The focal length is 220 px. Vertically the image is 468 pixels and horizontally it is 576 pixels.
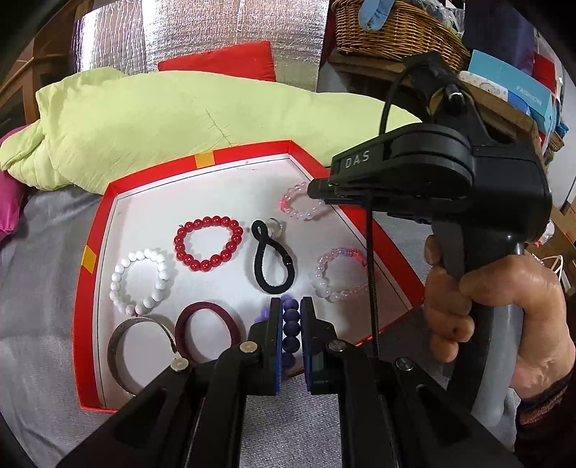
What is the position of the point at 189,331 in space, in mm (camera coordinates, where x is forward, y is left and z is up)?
(138, 69, -60)

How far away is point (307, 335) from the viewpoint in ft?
0.282

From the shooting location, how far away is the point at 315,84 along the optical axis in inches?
28.32

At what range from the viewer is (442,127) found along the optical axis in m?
0.062

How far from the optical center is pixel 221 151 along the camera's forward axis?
259mm

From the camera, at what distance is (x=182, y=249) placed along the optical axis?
17.8cm

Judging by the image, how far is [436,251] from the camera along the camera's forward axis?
0.105 m

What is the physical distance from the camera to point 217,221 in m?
0.200

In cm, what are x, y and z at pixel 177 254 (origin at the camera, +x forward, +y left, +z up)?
(17.3, 9.4, -0.6)

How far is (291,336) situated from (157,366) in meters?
0.099

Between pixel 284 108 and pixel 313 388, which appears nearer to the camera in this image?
pixel 313 388

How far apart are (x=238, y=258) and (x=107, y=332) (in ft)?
0.439

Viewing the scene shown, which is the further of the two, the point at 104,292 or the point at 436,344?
the point at 104,292

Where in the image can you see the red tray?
(92,324)

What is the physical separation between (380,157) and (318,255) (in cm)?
11.2

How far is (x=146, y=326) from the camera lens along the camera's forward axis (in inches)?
5.34

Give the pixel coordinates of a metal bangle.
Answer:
(139, 347)

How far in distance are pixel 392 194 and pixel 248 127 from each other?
0.233 m

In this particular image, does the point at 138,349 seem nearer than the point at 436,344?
No
